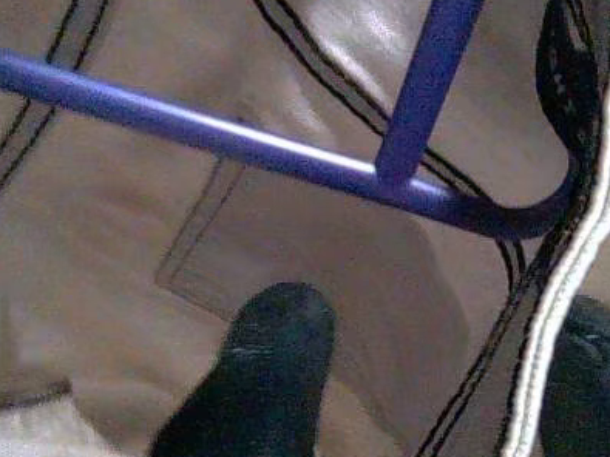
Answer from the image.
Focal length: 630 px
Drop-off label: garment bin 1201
I want the one farther from the camera, pixel (318,62) or pixel (258,337). Answer: Pixel (318,62)
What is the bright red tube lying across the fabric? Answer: The tube is blue-purple, not red.
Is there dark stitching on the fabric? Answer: Yes, there is.
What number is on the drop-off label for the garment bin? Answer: 1201
What's the camera's distance to pixel (538,340)? Answer: ~67 millimeters
Camera-to-pixel (379,199) range? Answer: ~121 millimeters
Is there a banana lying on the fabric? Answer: No, there is no banana in view.
Estimate the camera's range to the spot located at (556,284). Answer: ~68 millimeters
